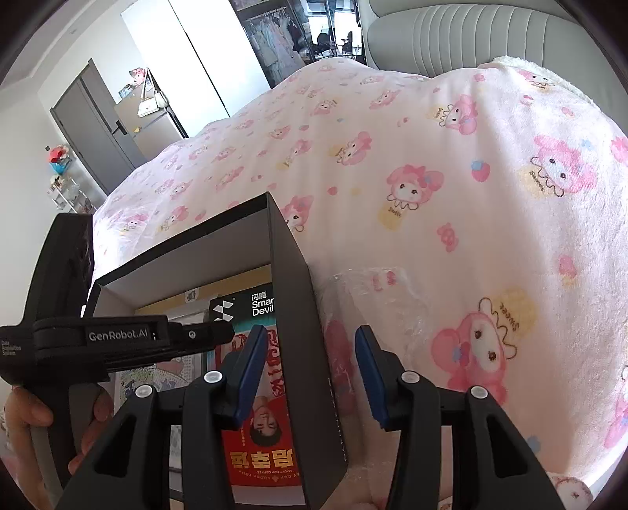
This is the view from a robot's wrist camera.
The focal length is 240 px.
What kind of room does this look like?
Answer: A bedroom
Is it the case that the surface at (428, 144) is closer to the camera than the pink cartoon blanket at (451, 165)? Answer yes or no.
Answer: No
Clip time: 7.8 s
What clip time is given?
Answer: 7.8 s
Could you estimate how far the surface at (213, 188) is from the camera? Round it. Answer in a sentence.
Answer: The camera is separated from the surface at (213, 188) by 0.52 metres.
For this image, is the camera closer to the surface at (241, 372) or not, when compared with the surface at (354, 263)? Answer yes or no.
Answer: Yes
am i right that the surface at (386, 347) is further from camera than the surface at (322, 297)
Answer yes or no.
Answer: No
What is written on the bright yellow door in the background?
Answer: The door is grey, with no writing visible.
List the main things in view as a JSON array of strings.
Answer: ["bed with a cartoon-print blanket", "padded headboard", "open box", "red printed item with a woman's picture", "gripper jaws", "hand-held gripper handle", "hand", "grey door", "white wardrobe", "hanging clothes", "white bag"]
